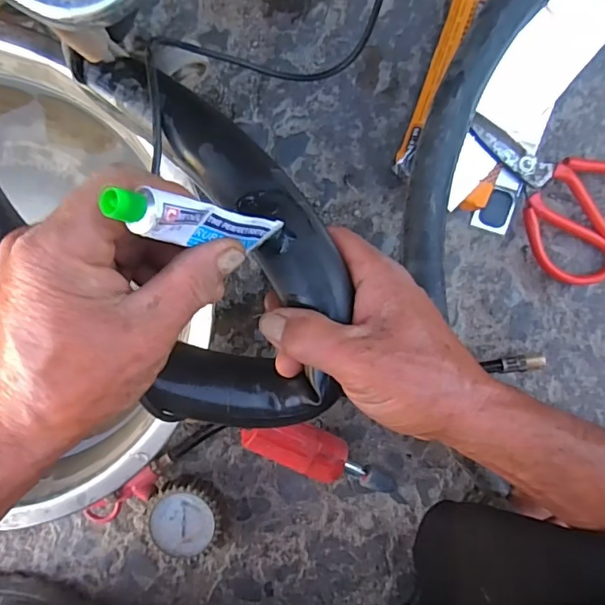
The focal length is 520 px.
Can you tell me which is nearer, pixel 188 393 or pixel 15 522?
pixel 188 393

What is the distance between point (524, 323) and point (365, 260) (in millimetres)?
247

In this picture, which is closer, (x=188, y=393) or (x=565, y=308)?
(x=188, y=393)

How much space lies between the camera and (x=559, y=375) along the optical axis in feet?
1.53

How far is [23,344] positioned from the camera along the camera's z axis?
201mm

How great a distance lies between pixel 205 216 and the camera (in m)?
0.22

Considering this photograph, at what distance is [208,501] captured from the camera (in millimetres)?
469

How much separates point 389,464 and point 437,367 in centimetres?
26.3

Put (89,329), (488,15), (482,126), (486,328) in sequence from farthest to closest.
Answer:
(486,328) > (482,126) > (488,15) > (89,329)

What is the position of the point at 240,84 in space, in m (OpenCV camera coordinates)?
(-0.054, -0.190, 0.453)

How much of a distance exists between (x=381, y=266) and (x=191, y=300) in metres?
0.10

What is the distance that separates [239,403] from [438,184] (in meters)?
0.22

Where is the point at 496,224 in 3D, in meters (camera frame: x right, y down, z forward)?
(0.168, -0.067, 0.449)

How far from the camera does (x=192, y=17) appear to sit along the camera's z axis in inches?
17.68

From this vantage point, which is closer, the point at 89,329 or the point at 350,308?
the point at 89,329

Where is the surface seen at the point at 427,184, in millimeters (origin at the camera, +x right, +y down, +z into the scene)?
(94, -88, 389)

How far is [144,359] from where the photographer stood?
216 millimetres

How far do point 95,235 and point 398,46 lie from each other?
13.55 inches

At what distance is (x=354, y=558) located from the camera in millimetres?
497

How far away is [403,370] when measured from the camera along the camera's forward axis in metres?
0.24

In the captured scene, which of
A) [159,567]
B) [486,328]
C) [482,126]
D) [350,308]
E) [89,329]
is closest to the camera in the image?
[89,329]

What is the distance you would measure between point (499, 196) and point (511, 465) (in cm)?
26.5

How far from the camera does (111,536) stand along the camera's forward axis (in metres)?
0.51
